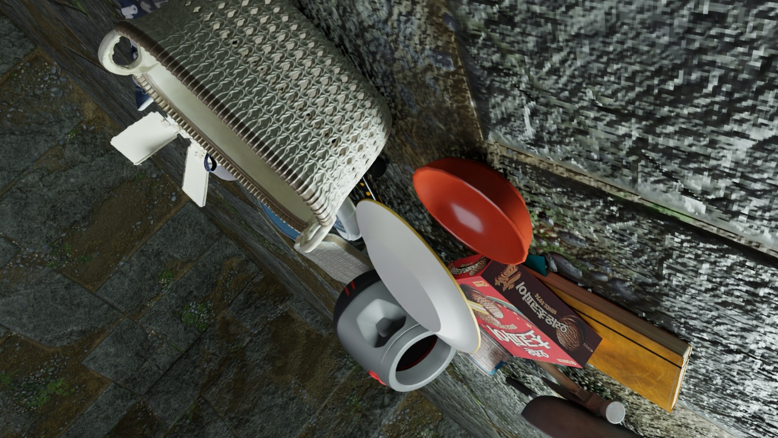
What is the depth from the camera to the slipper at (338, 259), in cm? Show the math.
Opposite edges: (300, 236), (355, 277)
Actual span parallel to the image plane ≈ 12.2 cm
Span in the image = √((355 - 300)² + (277 - 236)²) = 69 px
Focal length ≈ 560 px
Distance = focal length × actual span / span in the image = 560 × 12.2 / 69 = 99.0 cm
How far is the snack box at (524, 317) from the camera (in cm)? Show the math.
Opposite edges: (459, 259), (582, 368)
Actual span parallel to the image plane ≈ 17.6 cm
Span in the image = √((582 - 459)² + (368 - 259)²) = 164 px
Distance = focal length × actual span / span in the image = 560 × 17.6 / 164 = 60.1 cm
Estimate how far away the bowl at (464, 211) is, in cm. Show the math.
Opposite edges: (415, 171), (525, 260)
Actual span parallel to the image plane ≈ 12.5 cm
Span in the image = √((525 - 415)² + (260 - 171)²) = 141 px
Distance = focal length × actual span / span in the image = 560 × 12.5 / 141 = 49.6 cm
